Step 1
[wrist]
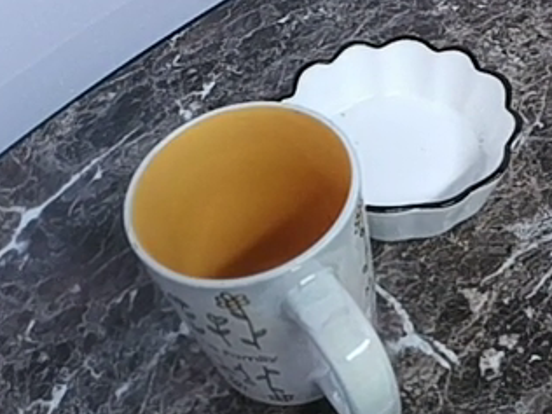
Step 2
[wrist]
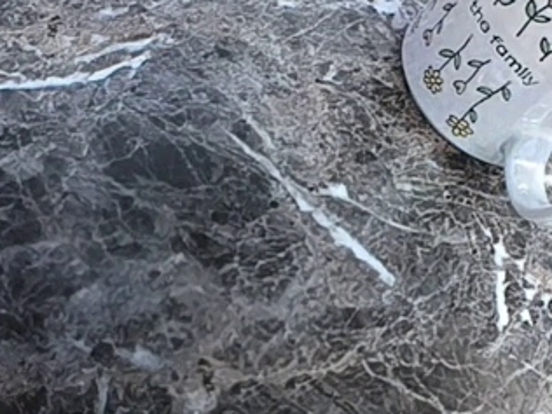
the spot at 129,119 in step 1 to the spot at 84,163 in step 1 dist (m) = 0.049
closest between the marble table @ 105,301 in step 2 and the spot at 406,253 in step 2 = marble table @ 105,301 in step 2
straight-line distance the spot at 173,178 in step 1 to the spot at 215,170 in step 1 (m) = 0.020
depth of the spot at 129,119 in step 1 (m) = 0.445
